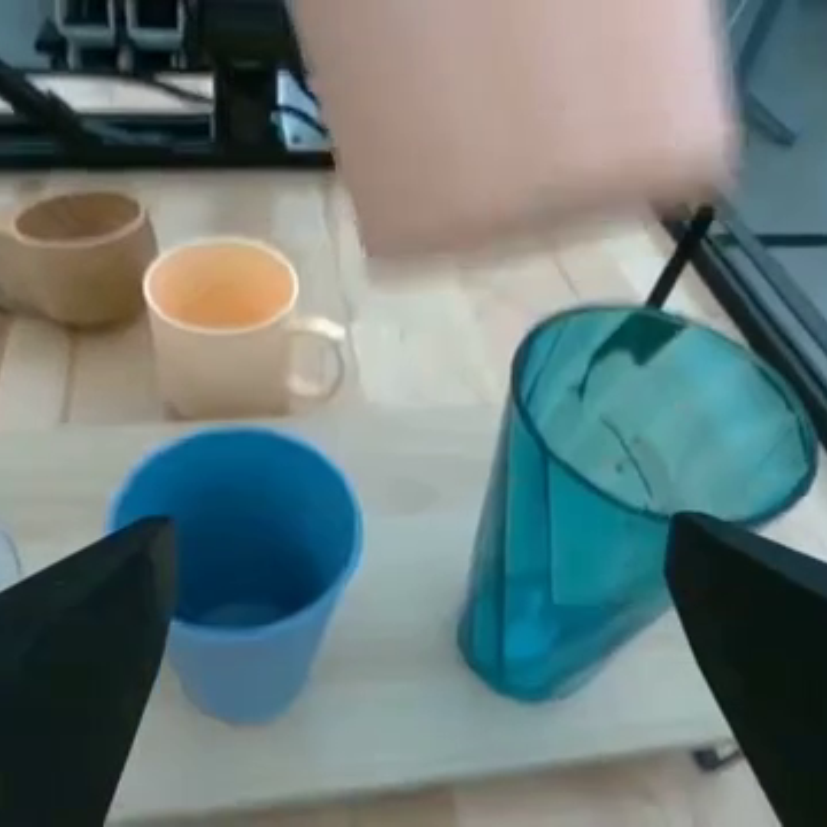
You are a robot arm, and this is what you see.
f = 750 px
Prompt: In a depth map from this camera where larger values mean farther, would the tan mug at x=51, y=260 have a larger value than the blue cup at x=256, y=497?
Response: Yes.

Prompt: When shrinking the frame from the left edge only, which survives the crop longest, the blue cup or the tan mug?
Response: The blue cup.

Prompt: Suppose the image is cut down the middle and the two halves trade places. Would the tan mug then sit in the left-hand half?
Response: No.

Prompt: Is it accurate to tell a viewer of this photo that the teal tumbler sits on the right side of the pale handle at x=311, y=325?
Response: Yes.

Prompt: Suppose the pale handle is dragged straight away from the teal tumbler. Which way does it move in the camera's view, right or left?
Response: Left.

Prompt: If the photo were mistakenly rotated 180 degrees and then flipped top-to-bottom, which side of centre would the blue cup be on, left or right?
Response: Right.

